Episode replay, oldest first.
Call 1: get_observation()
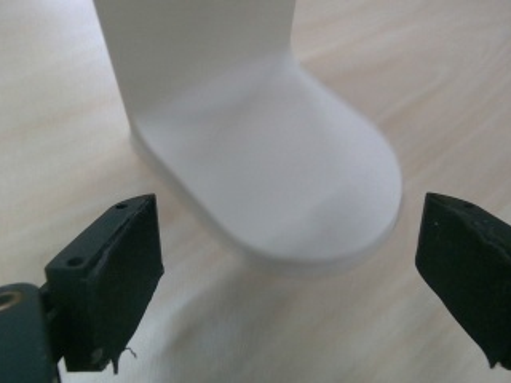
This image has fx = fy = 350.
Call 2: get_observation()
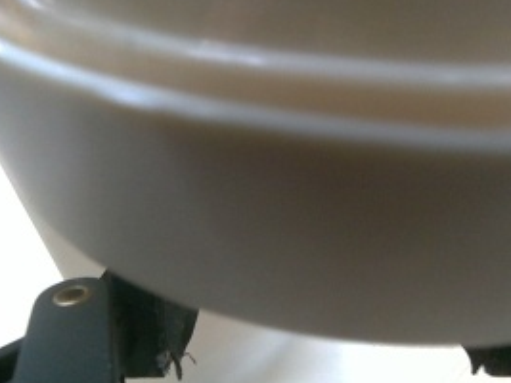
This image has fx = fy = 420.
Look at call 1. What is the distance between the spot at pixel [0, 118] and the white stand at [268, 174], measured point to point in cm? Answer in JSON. {"answer_cm": 15.9}
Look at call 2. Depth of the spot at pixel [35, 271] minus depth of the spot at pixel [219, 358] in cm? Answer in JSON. {"answer_cm": 7.7}
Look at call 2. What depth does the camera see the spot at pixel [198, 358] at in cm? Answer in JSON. {"answer_cm": 19.7}
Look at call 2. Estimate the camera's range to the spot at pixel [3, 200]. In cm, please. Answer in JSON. {"answer_cm": 33.8}
